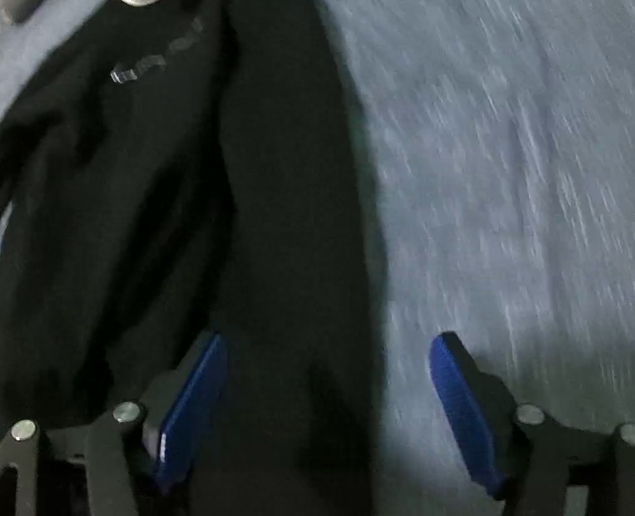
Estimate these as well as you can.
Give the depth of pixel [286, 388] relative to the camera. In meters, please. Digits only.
0.171

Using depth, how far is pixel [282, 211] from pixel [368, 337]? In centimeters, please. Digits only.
7.8

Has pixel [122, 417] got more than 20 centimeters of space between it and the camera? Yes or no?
no

